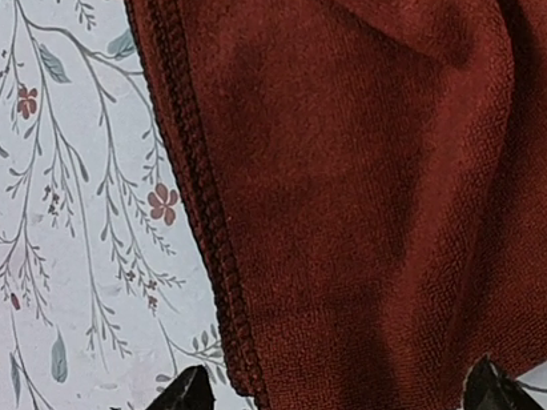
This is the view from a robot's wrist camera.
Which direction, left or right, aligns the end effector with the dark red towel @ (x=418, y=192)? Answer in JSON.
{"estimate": "right"}
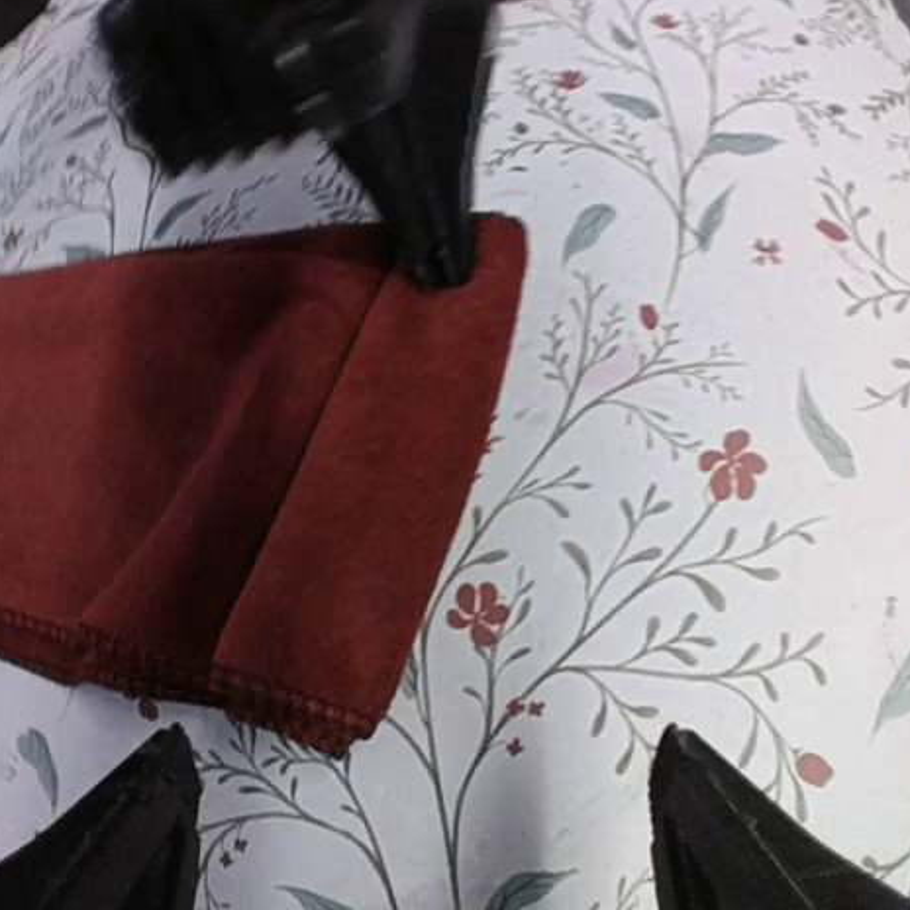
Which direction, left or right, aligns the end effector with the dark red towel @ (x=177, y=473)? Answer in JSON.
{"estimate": "left"}
